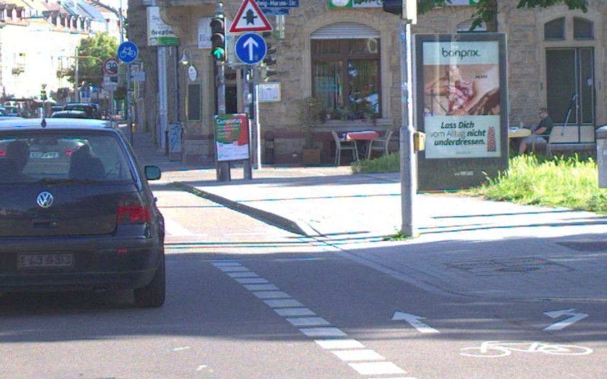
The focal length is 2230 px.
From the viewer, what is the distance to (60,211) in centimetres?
1484

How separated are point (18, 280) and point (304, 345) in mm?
2242

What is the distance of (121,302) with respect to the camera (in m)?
15.2

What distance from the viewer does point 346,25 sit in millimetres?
57080

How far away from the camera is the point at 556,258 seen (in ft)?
67.4

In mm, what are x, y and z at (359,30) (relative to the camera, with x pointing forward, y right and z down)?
(57290, 1436, -4073)

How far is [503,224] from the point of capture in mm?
25664

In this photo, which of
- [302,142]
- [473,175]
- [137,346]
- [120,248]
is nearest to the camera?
[137,346]

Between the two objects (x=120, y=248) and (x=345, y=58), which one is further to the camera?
(x=345, y=58)

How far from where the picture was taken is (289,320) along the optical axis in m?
15.7

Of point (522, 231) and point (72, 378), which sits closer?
point (72, 378)

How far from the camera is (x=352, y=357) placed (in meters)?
13.3

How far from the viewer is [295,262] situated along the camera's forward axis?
70.9ft

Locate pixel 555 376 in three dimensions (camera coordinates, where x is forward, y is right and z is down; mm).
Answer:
(11999, 1353, 994)

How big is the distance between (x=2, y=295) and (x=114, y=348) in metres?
1.35

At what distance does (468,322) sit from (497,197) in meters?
16.6

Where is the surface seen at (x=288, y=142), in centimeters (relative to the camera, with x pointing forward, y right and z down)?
(5714, -38, -121)

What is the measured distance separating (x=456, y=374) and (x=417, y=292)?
18.5 ft

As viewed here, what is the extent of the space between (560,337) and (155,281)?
2.87 metres

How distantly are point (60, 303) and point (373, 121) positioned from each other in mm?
42188

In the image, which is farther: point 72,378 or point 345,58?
point 345,58

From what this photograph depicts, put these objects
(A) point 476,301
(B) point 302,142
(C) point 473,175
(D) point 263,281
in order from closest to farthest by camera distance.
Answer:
(A) point 476,301 → (D) point 263,281 → (C) point 473,175 → (B) point 302,142

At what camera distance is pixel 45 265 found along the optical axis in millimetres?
14981
